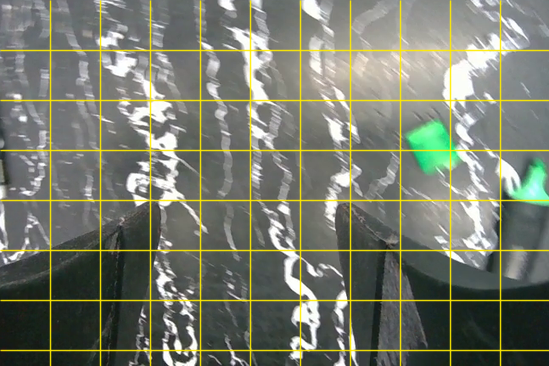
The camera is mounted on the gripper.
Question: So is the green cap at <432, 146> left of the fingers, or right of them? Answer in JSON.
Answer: {"value": "right"}

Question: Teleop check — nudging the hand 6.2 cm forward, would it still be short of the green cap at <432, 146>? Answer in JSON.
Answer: {"value": true}

